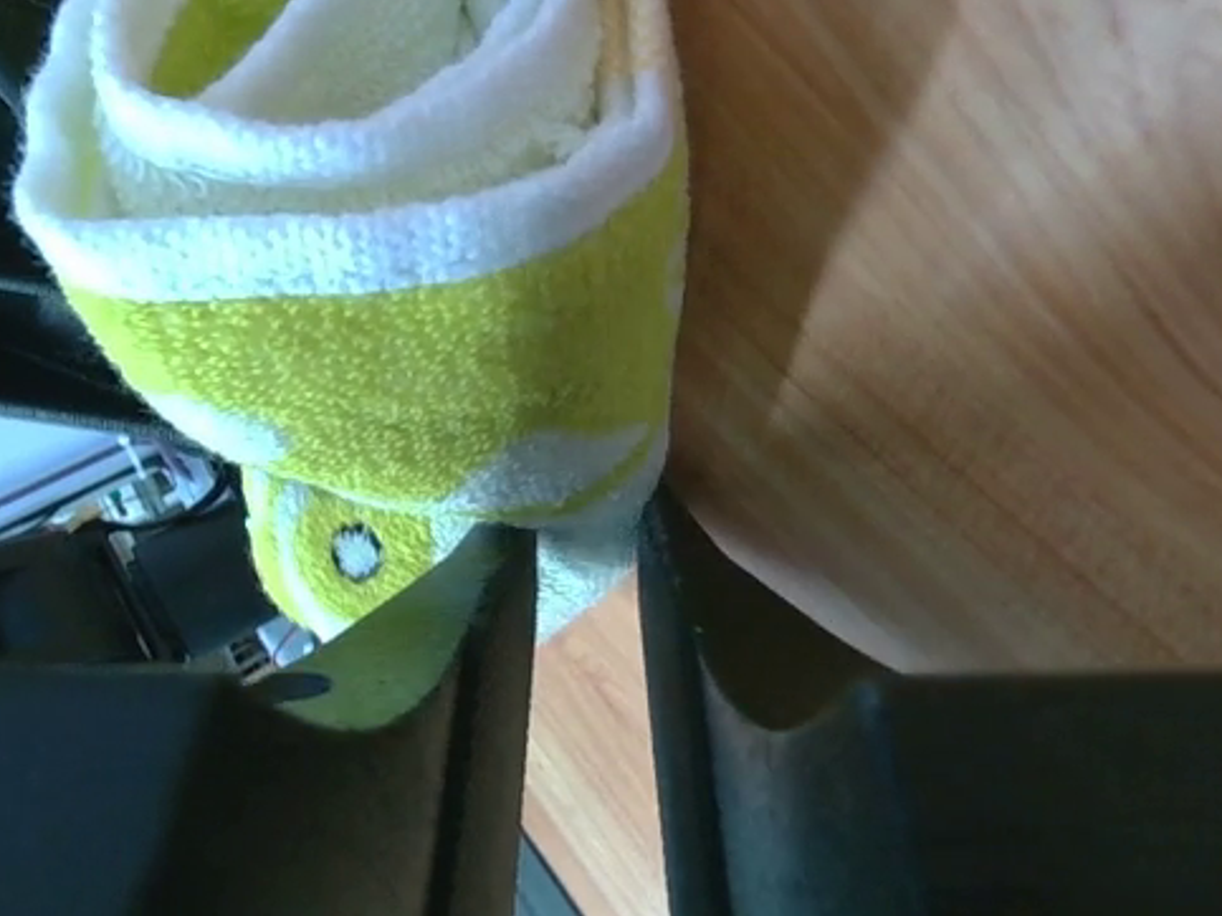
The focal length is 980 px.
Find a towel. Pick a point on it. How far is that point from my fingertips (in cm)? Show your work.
Where the fingertips would meet: at (589, 509), depth ≈ 14.9 cm
Towel: at (350, 188), depth ≈ 8.2 cm
Ahead = object depth - fingertip depth = 8.2 - 14.9 = -6.7 cm
Right of the fingertips ≈ -2.0 cm
Down from the fingertips ≈ -3.6 cm
Distance = √(ahead² + right² + down²) = √((-6.7)² + (-2.0)² + (-3.6)²) = 7.9 cm
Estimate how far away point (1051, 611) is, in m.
0.095
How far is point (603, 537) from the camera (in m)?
0.135
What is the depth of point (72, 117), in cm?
8.6
